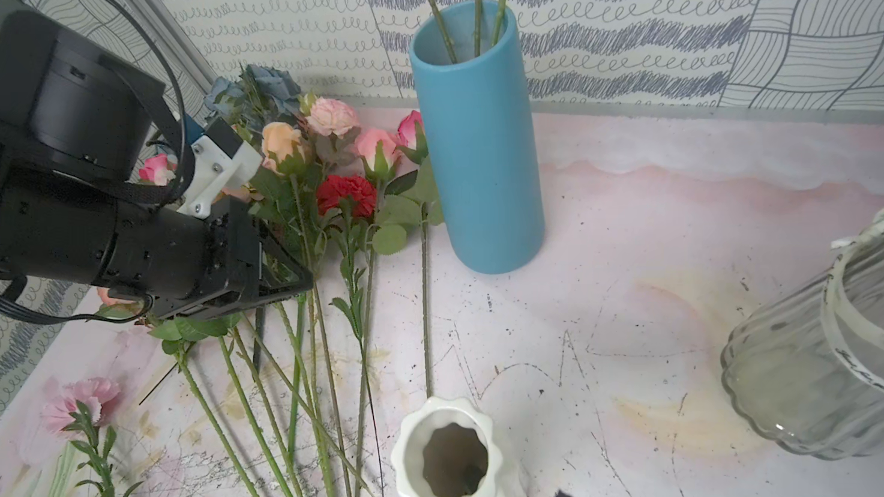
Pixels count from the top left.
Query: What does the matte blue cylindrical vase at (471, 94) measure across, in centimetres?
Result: Best guess: 7.9 cm.
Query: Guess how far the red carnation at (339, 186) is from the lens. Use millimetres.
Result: Roughly 452 mm.
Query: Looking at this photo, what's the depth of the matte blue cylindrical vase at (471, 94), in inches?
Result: It's 10.1 in away.
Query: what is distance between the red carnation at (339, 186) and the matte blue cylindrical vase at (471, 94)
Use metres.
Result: Around 0.232 m, point to point.
